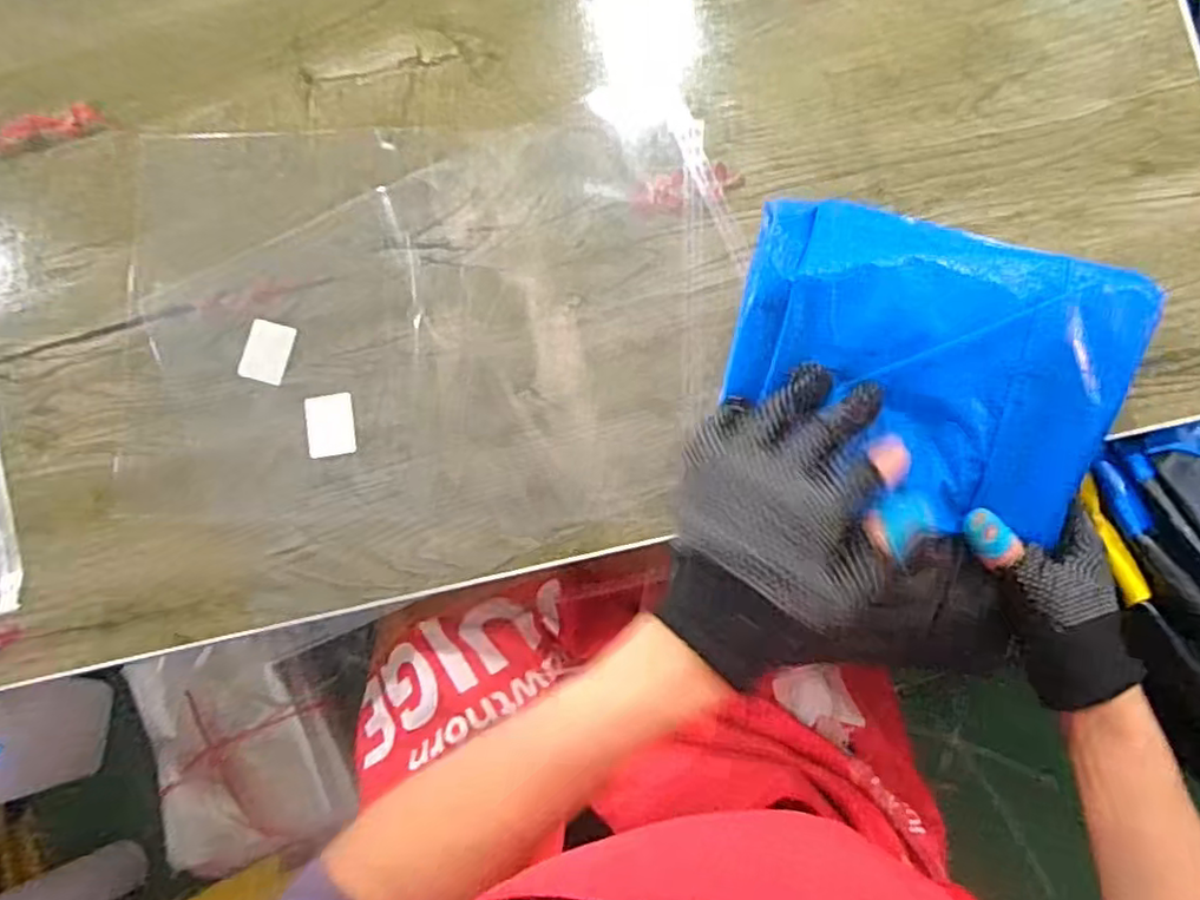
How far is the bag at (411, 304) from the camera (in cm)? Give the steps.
Opposite edges: (133, 268), (745, 268)
Real size ≈ 39.7 cm
Apparent size = 745 - 133 = 612 px
Focal length ≈ 750 px
Depth = focal length · real size / apparent size = 750 · 39.7 / 612 = 48.7 cm
